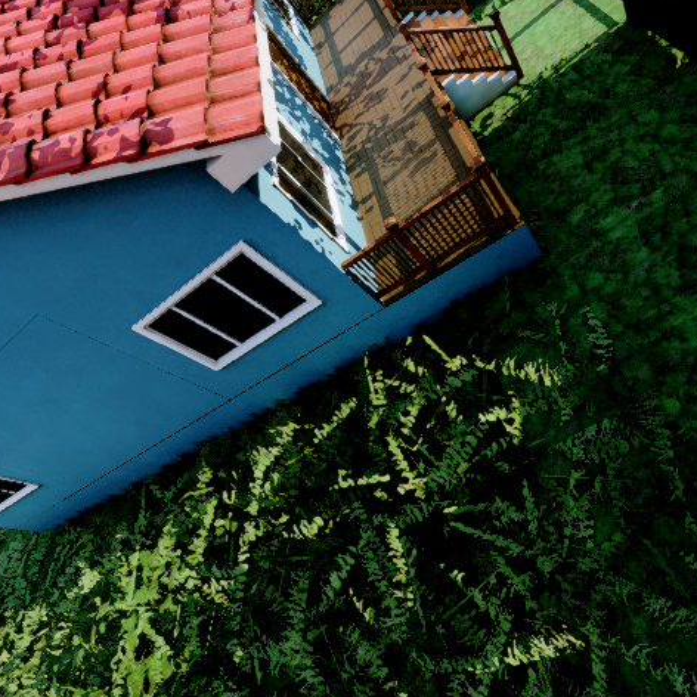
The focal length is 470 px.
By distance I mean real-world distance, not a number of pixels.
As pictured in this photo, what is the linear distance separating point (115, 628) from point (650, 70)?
11.8 metres

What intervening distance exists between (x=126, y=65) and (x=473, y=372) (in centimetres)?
520

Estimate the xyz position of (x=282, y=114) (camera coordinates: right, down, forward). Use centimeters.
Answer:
(-96, -338, 679)

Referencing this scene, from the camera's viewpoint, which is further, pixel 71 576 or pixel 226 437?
pixel 71 576

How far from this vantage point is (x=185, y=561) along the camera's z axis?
7552 millimetres

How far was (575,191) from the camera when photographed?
6.28 meters

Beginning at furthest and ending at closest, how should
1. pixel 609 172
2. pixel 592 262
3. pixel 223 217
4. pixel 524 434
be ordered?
pixel 609 172, pixel 592 262, pixel 524 434, pixel 223 217

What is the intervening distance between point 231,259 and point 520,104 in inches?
215

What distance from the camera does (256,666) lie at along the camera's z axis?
6.00 m

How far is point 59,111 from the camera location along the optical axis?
4284 mm

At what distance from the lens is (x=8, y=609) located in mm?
10327

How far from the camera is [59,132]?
13.9 ft

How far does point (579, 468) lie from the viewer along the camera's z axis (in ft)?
15.9

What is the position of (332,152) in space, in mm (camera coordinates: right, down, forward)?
(-279, -3366, 8119)

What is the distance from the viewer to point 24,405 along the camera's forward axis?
685 centimetres

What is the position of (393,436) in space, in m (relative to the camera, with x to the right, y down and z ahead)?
(0.59, 1.17, 6.31)

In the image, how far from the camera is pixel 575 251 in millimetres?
5909

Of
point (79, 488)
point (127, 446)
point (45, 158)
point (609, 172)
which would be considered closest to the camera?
point (45, 158)

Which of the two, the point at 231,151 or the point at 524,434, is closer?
the point at 231,151

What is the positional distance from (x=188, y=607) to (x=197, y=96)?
695 cm

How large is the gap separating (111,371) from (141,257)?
7.32 ft

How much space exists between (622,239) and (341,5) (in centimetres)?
989

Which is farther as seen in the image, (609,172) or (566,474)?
(609,172)
